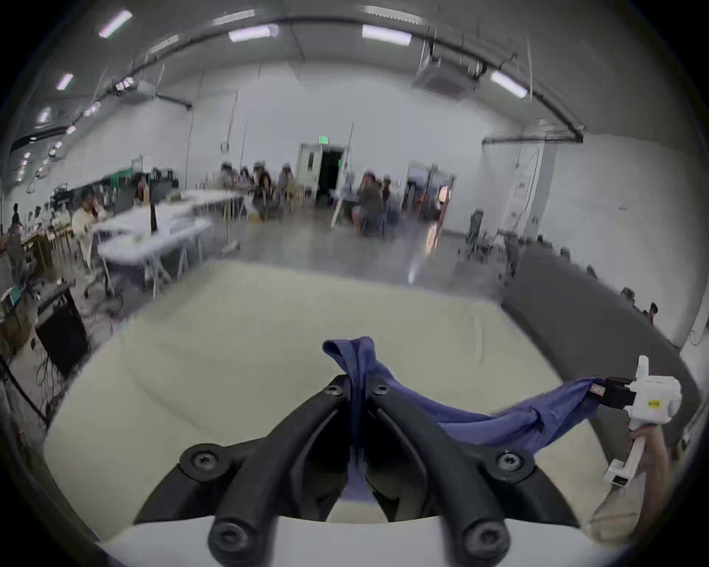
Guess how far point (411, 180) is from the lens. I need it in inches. 240.6 in
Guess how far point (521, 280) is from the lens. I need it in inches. 42.5 in
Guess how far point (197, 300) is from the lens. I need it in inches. 29.5 in
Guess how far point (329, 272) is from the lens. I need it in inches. 95.1 in
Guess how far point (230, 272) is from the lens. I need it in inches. 40.1 in
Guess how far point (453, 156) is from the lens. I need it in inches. 223.4 in
